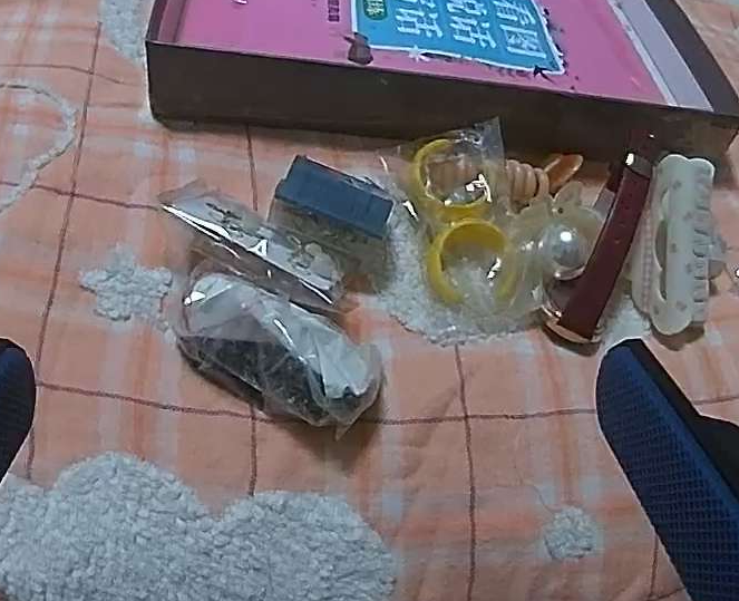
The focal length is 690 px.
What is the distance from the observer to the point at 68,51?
1.007 feet

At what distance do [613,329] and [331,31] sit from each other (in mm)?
212

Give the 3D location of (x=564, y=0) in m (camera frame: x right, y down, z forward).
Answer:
(0.137, -0.197, 0.421)

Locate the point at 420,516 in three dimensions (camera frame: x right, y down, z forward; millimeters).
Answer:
(19, 76, 231)

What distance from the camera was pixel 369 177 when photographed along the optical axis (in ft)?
0.977

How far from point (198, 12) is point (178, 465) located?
0.245 m

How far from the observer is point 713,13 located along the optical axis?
0.460 meters

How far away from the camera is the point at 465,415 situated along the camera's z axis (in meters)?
0.249

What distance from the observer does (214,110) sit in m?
0.292

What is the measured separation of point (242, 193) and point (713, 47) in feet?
1.167

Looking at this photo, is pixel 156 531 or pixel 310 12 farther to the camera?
pixel 310 12

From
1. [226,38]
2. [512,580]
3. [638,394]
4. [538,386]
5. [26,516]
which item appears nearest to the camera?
[638,394]

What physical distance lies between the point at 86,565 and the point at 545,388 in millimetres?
177

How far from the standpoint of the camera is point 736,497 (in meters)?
0.078

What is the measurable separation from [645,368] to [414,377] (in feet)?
0.494

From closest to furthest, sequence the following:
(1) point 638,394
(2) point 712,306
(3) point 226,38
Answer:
(1) point 638,394 < (2) point 712,306 < (3) point 226,38

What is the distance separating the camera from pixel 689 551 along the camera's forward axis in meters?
0.086

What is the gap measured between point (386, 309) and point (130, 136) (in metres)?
0.134

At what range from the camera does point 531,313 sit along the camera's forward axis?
11.03 inches

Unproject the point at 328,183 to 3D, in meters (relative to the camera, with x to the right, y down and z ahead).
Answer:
(-0.016, -0.045, 0.259)

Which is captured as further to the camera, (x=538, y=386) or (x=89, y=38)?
(x=89, y=38)

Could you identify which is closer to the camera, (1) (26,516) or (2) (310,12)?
(1) (26,516)

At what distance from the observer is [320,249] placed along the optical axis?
254mm
